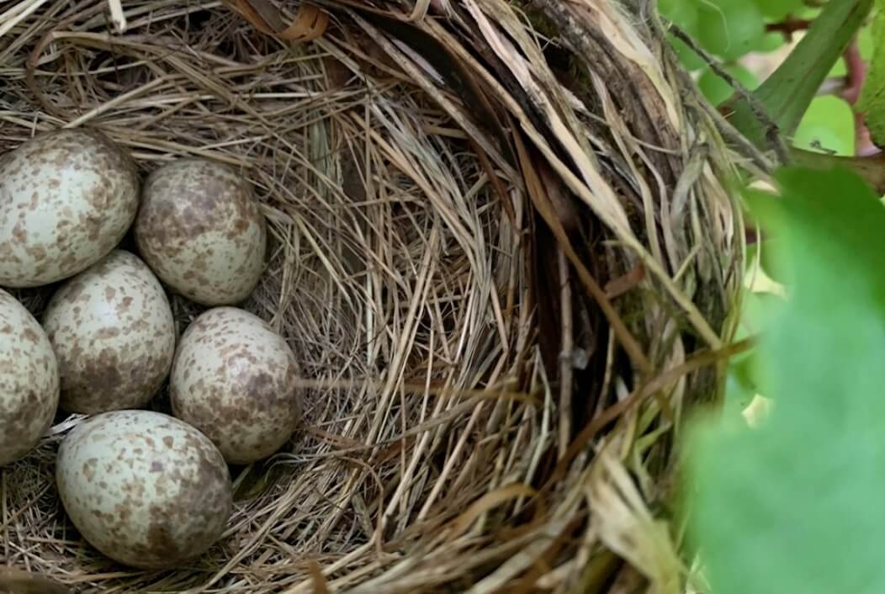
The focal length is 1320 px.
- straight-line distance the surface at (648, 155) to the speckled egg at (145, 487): 9.7 centimetres
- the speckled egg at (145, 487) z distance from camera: 21.6 centimetres
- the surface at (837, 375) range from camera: 12.7 centimetres
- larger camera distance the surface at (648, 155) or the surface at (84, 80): The surface at (84, 80)
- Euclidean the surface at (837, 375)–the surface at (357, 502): 11.8 centimetres
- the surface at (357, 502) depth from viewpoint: 22.9 centimetres
